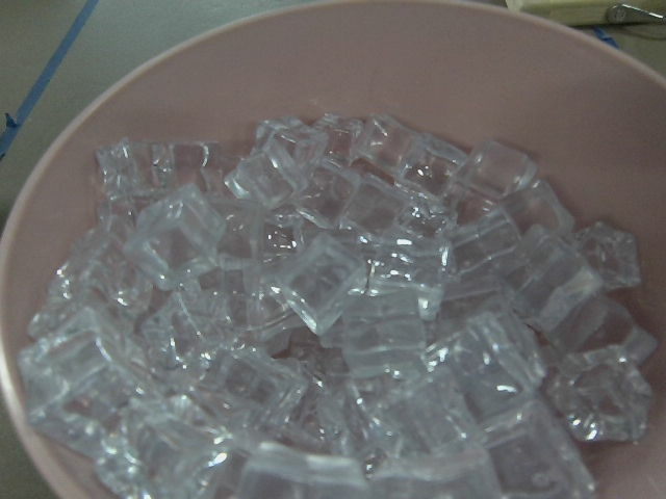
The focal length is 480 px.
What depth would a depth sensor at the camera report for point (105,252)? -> 6.5 in.
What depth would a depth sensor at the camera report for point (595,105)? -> 6.9 in.
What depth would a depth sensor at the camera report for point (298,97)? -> 8.4 in.
